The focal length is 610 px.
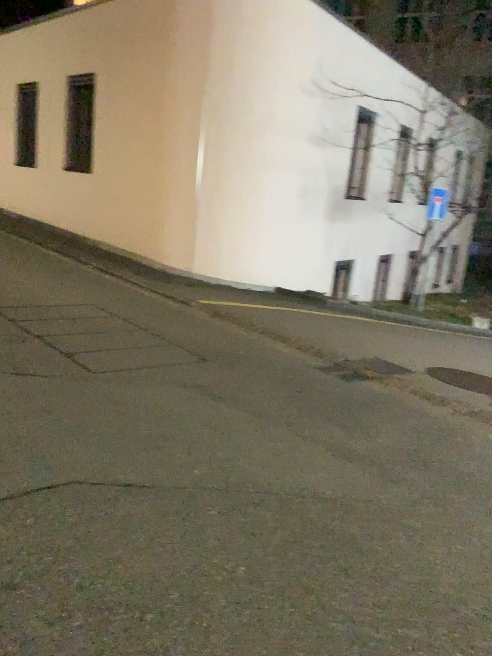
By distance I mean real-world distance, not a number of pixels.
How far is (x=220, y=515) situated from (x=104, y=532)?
1.93 feet

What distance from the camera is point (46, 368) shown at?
4.73 metres

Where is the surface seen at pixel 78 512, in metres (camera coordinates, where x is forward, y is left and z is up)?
(2.88, 0.79, -0.87)

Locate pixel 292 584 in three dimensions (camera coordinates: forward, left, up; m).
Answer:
(2.59, -0.20, -1.09)

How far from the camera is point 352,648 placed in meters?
2.27

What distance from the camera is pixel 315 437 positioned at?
421 centimetres

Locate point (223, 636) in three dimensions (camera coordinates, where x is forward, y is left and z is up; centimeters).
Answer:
(223, 8, -113)

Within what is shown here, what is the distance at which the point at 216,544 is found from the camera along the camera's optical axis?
2804 mm

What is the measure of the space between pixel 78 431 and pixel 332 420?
188 cm

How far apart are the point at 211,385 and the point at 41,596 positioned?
8.98ft

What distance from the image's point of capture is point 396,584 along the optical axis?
2.70 metres

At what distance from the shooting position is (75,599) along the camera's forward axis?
7.58ft

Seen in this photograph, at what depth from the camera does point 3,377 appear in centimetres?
442

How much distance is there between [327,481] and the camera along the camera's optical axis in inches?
142

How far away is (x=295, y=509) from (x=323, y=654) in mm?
1025

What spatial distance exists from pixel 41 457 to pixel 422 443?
260cm

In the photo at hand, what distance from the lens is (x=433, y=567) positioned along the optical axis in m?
2.88
